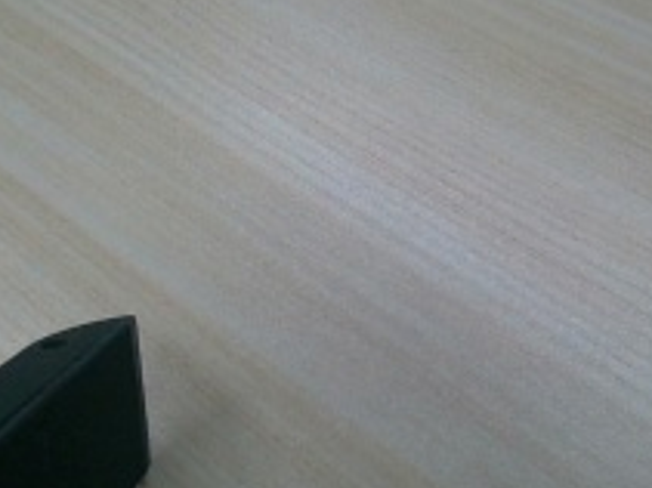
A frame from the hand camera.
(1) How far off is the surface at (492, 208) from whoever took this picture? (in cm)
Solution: About 11.6 cm.
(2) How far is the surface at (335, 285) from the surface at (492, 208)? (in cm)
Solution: 3.1 cm or so.
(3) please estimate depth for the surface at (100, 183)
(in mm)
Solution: Estimated at 127 mm.
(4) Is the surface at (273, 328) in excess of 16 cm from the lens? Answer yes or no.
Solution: no
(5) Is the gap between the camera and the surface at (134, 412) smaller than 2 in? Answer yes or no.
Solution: no
